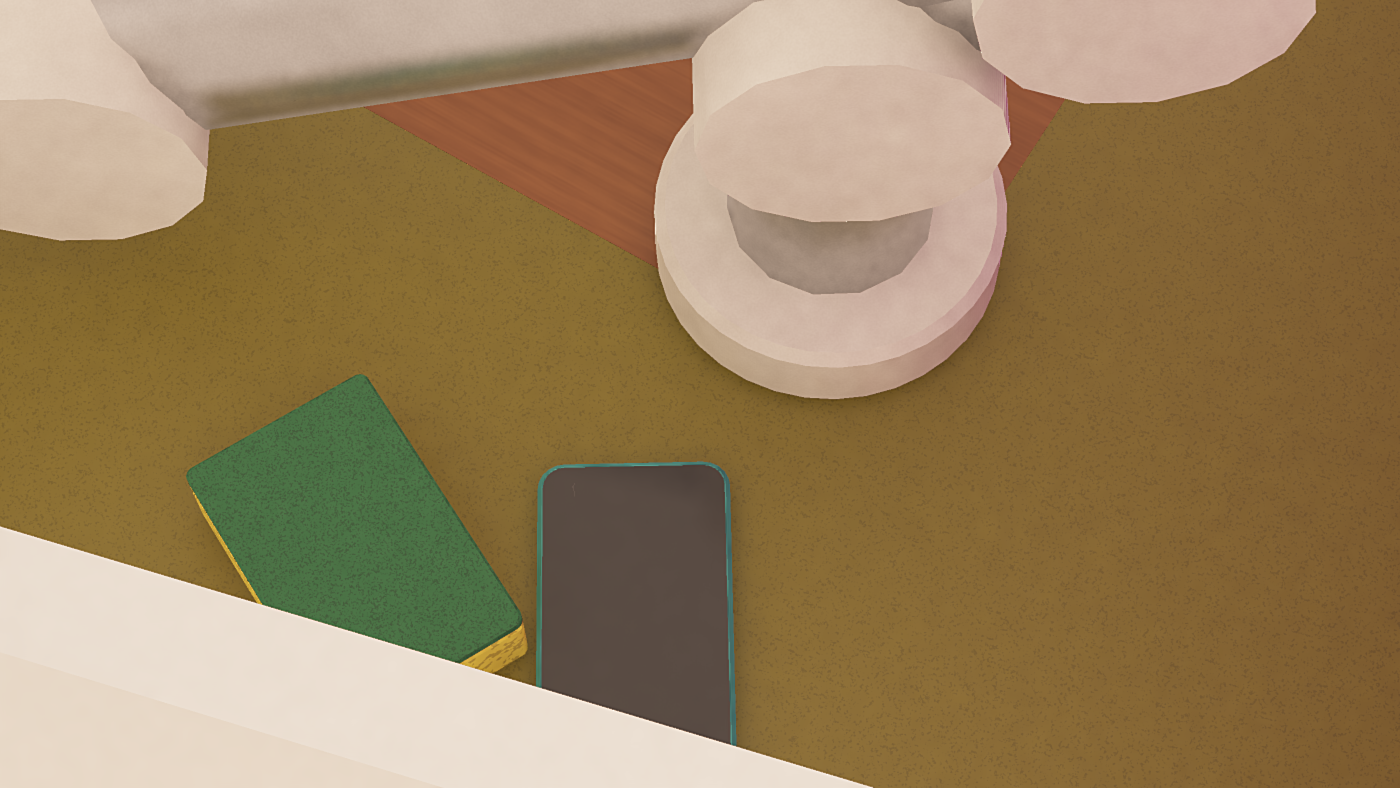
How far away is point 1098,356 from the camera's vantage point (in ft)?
3.287

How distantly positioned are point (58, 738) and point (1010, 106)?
0.642 meters

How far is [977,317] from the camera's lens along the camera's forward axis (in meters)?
0.996

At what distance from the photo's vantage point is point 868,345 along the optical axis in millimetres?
965

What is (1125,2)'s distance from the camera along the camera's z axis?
77.4 centimetres

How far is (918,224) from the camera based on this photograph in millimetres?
958

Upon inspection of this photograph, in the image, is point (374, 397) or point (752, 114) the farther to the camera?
point (374, 397)

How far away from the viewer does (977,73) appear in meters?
0.820

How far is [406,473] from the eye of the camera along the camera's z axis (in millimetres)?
947

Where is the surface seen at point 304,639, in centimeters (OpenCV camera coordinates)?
(-6.4, 3.9, 43.2)

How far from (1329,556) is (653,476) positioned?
0.804 ft

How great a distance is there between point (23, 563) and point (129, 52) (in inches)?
19.13

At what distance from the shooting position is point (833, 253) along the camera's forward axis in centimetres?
94.6

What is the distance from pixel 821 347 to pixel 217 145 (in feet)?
0.841

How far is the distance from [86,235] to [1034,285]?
35.0cm

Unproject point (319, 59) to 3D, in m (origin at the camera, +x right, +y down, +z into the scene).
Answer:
(-0.124, -0.109, 0.876)

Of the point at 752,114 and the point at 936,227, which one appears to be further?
the point at 936,227

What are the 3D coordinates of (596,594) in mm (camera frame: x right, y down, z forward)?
(-37, 71, 955)

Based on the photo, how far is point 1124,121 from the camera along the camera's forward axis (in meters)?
1.044

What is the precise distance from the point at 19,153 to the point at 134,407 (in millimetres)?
124
